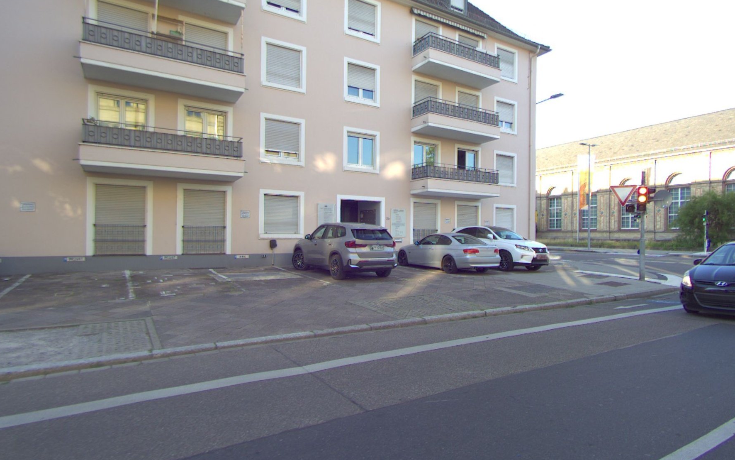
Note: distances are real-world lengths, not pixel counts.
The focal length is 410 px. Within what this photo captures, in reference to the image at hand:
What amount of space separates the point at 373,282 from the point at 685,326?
6449 millimetres

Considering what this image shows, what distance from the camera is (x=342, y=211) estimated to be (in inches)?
745

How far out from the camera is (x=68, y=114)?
11.7 metres

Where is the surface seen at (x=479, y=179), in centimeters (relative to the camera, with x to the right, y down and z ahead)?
(517, -222, 1899)

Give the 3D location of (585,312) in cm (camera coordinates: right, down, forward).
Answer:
(428, 156, 810)

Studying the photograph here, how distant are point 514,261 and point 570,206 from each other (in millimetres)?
44717

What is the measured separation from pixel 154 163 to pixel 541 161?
192ft

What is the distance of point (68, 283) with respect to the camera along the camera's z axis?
929cm

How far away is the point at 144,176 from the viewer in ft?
41.9

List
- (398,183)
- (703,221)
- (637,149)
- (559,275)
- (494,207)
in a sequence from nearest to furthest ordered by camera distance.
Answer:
(559,275), (398,183), (494,207), (703,221), (637,149)

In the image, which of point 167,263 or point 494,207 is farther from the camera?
point 494,207

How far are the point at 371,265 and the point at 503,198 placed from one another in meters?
12.5

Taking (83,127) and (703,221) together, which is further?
(703,221)

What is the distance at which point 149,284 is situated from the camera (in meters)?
9.48

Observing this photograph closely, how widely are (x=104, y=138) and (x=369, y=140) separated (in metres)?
9.69

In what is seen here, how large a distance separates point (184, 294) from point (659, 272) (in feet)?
55.3

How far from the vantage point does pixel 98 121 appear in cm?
1241

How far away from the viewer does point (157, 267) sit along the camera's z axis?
12270 millimetres

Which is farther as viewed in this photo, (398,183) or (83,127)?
(398,183)

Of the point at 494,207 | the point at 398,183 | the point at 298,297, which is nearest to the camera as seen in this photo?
the point at 298,297

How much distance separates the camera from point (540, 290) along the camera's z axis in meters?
10.4

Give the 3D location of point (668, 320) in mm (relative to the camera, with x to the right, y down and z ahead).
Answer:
(5236, 1515, 7196)

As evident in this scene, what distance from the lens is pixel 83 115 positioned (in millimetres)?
11684
